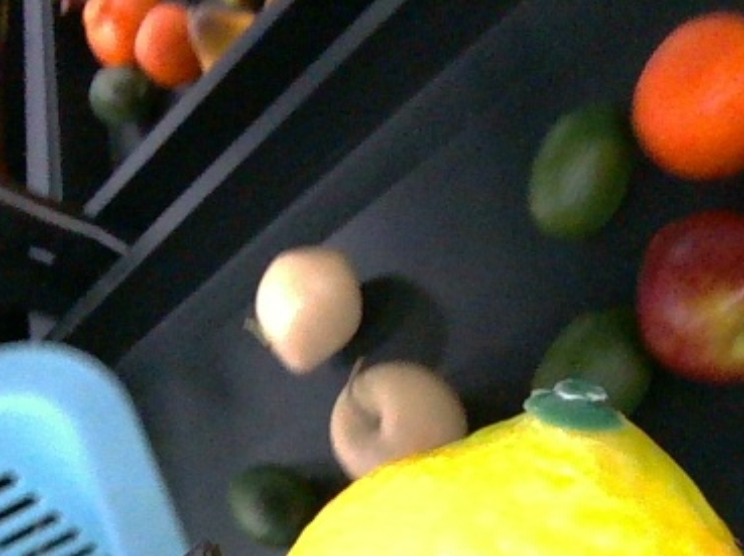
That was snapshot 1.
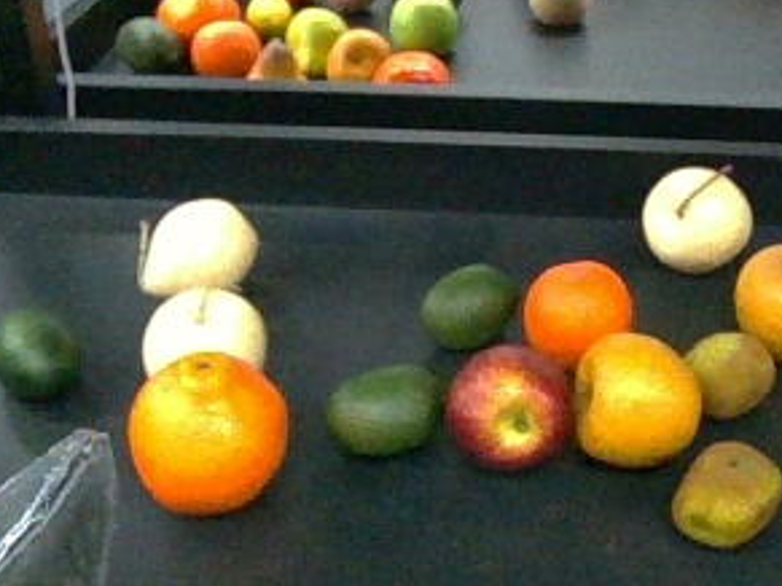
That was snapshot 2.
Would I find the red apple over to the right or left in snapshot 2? Right.
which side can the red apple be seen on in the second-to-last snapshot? Right.
